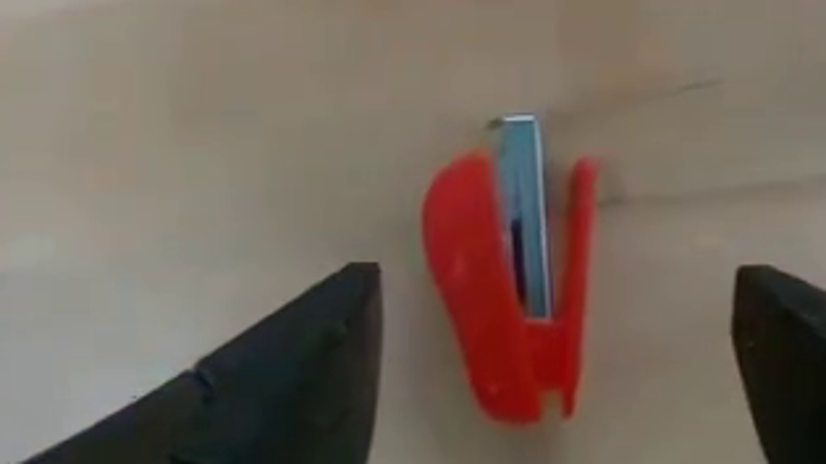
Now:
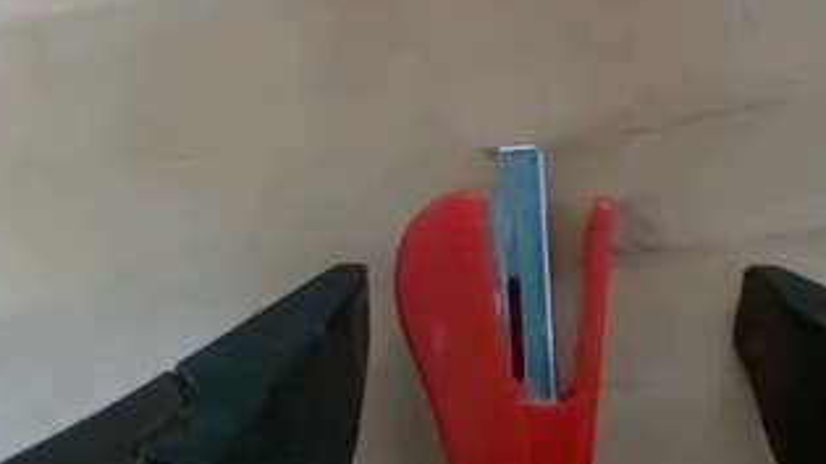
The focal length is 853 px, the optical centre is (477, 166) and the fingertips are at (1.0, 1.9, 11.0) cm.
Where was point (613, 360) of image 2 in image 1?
[595, 286]
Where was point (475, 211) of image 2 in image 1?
[487, 170]
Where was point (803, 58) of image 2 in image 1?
[743, 49]
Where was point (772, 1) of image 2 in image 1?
[718, 2]
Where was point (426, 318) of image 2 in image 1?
[448, 252]
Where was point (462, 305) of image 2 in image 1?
[477, 245]
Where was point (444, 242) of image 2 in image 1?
[461, 195]
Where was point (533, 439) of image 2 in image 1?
[534, 348]
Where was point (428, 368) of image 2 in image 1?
[452, 290]
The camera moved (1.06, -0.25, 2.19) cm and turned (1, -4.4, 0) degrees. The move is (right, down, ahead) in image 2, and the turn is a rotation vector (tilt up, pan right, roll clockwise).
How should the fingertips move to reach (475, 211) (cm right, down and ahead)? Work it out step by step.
Match in image 1: (487, 170)
Lens distortion: small
With the camera's turn undone = (487, 170) rotated by (-1, 4.4, 0) degrees = (553, 185)
Shift in x = 553 - 475 = 78 px
Pixels from centre = 553 - 477 = 76 px
Depth = (focal length * move right - pixels from centre * move ahead) / shift = (853 * 1.06 - 76 * 2.19) / 78 = (904.18 - 166.44) / 78 = 737.74 / 78 = 9.5 cm
Right of the camera = (x - centre x) * depth / focal length = (475 - 477) * 9.5 / 853 = 0.0 cm
Down from the camera = (y - centre y) * depth / focal length = (211 - 166) * 9.5 / 853 = 0.5 cm
From the fingertips = (right, down, depth) - fingertips = (0.0, 0.5, 9.5) - (1.0, 1.9, 11.0) = (-1.0, -1.4, -1.5) cm
Between the fingers? no
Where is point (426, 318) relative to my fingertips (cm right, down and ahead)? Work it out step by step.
Match in image 1: (448, 252)
Lens distortion: small
With the camera's turn undone = (448, 252) rotated by (-1, 4.4, 0) degrees = (514, 267)
Shift in x = 514 - 426 = 88 px
Pixels from centre = 514 - 477 = 37 px
Depth = (focal length * move right - pixels from centre * move ahead) / shift = (853 * 1.06 - 37 * 2.19) / 88 = (904.18 - 81.03) / 88 = 823.15 / 88 = 9.4 cm
Right of the camera = (x - centre x) * depth / focal length = (426 - 477) * 9.4 / 853 = -0.6 cm
Down from the camera = (y - centre y) * depth / focal length = (318 - 166) * 9.4 / 853 = 1.7 cm
From the fingertips = (right, down, depth) - fingertips = (-0.6, 1.7, 9.4) - (1.0, 1.9, 11.0) = (-1.6, -0.2, -1.6) cm
Between the fingers? yes
